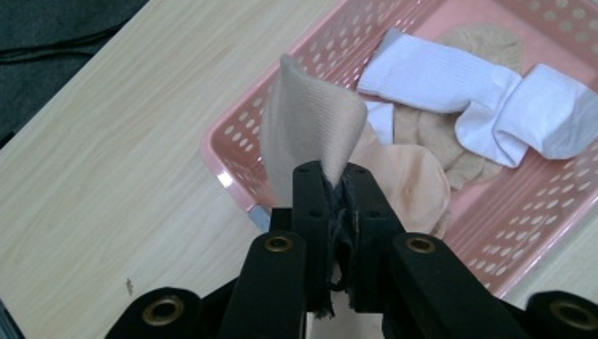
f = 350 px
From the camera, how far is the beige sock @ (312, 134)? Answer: 5.2 inches
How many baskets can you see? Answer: I can see one basket.
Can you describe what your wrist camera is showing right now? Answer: My black gripper is holding a beige sock over the edge of a pink plastic basket with round holes in its sides. Inside the basket are more socks in white, beige and peach tones. The basket sits on a pale wood-grain surface, with a dark area and a dark cable at the upper left.
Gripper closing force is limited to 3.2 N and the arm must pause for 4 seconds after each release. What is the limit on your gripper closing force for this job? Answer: 3.2 N
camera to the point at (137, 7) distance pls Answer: 45.7 inches
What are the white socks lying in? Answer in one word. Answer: Basket
